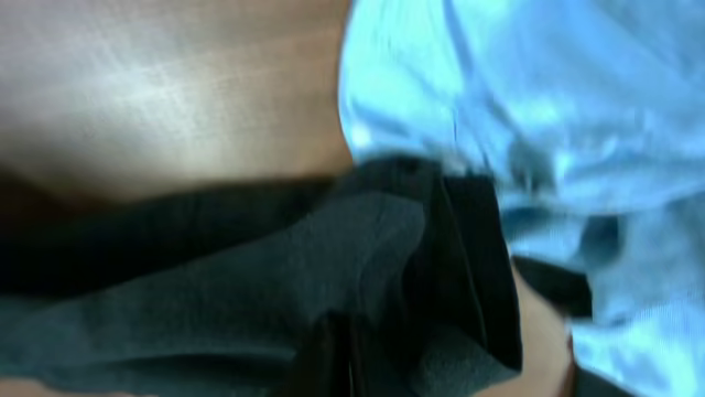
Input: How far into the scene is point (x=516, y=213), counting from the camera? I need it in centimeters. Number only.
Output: 18.1
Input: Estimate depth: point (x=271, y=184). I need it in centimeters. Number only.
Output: 22.0
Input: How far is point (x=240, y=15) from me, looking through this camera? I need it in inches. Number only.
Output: 7.5
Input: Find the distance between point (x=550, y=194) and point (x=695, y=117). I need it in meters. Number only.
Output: 0.056
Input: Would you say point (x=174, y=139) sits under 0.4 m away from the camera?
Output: Yes
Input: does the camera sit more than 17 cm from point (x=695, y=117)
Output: No
